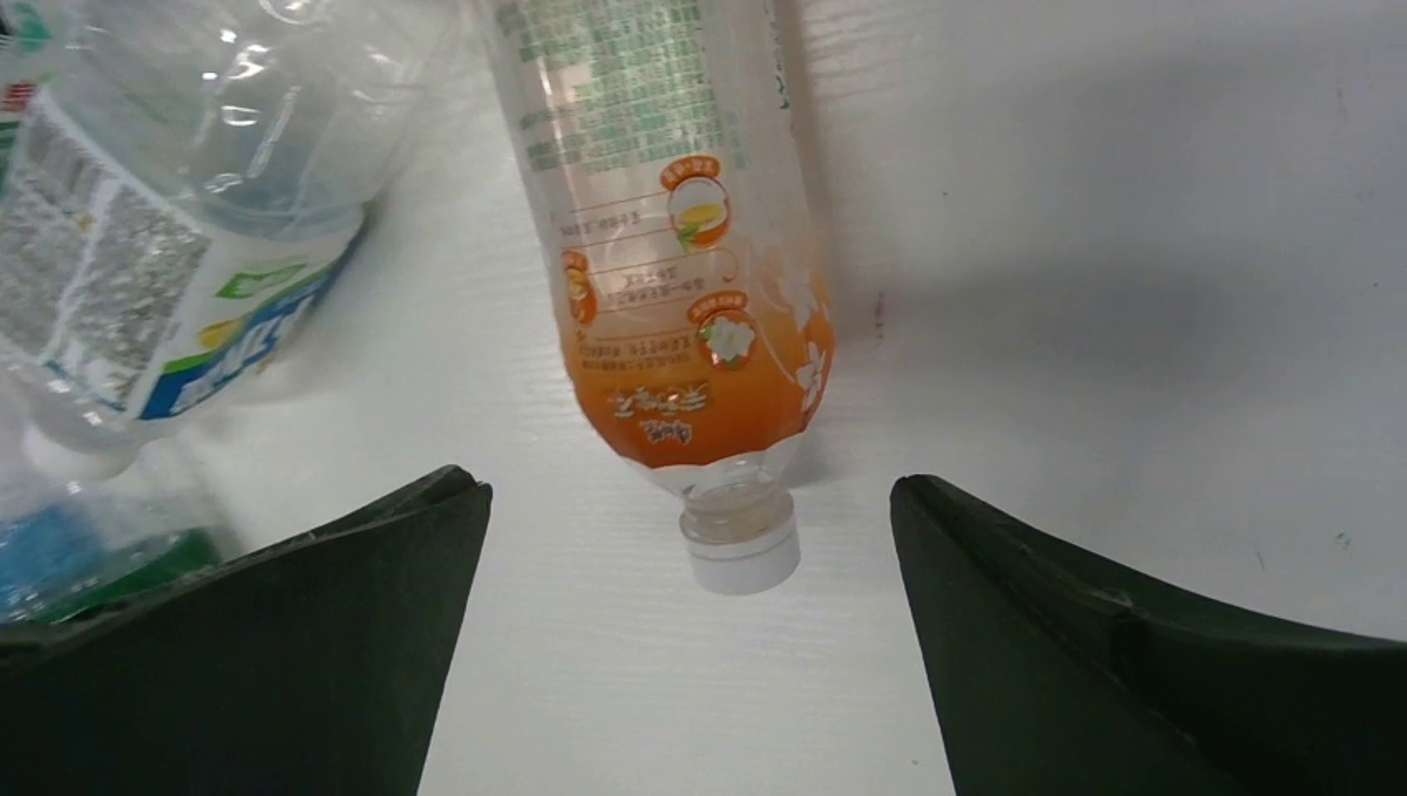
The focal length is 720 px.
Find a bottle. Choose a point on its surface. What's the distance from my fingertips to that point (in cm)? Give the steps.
Where the fingertips would meet: at (686, 482), depth ≈ 14.9 cm
Bottle: at (642, 82), depth ≈ 13.3 cm
Ahead = object depth − fingertip depth = 13.3 − 14.9 = -1.6 cm
Right of the fingertips ≈ -0.8 cm
Down from the fingertips ≈ -7.7 cm
Distance = √(ahead² + right² + down²) = √((-1.6)² + (-0.8)² + (-7.7)²) = 7.9 cm
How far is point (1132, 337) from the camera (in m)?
0.186
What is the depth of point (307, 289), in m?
0.216
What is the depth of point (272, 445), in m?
0.267
